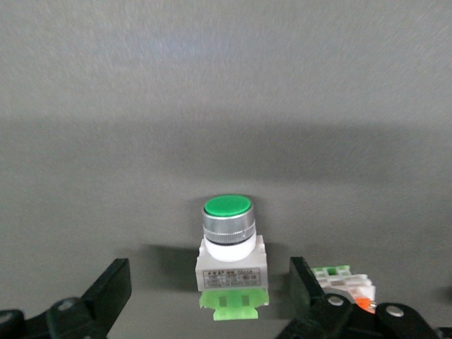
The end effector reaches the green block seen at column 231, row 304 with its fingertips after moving 1.2 centimetres to the right, 0.4 centimetres down and 2.3 centimetres back.
